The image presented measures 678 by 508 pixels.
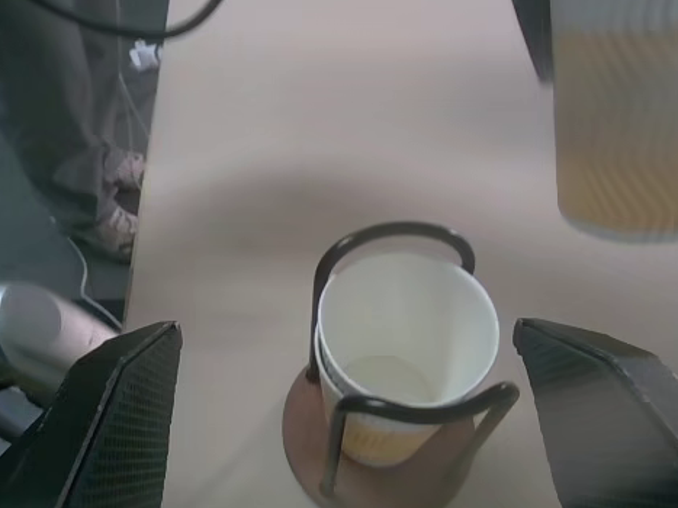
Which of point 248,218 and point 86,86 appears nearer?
point 248,218

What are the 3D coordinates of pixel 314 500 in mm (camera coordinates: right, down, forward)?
(-12, 125, 284)

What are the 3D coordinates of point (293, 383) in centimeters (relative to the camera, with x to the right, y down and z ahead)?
(-2.5, 7.3, 31.6)

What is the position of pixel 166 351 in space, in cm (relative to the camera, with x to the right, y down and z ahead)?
(-2.8, 1.6, 9.2)

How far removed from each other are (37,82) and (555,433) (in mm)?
973

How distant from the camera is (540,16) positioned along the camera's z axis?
183mm

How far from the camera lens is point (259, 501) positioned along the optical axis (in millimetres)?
282

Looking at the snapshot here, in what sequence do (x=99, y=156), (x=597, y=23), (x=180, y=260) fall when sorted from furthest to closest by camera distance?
(x=99, y=156) > (x=180, y=260) > (x=597, y=23)

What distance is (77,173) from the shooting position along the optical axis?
1.025 m

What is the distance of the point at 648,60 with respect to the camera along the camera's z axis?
17.1cm

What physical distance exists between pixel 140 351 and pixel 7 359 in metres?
0.418

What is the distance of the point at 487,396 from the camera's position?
0.696 ft

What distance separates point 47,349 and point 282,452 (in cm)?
25.8

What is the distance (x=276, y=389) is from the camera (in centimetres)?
31.9

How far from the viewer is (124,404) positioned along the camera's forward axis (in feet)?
0.232

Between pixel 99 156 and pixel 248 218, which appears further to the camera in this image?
pixel 99 156

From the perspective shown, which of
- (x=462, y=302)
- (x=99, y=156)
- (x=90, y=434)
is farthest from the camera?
(x=99, y=156)

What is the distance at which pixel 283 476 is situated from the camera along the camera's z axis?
291mm

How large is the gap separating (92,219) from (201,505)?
3.108 feet

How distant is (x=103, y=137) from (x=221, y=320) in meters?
0.850

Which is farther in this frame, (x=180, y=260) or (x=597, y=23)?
(x=180, y=260)

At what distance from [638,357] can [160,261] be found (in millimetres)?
324

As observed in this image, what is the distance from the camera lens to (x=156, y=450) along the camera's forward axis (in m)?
0.084
